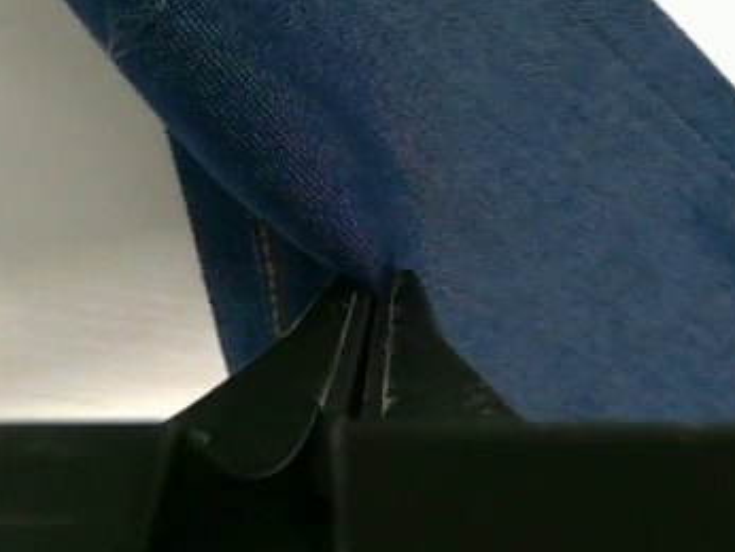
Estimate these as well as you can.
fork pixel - Not in frame.
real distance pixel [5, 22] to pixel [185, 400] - 94 millimetres.
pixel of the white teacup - Can't see any white teacup.
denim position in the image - [447, 58]
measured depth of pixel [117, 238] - 159 millimetres.
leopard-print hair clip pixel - Not found.
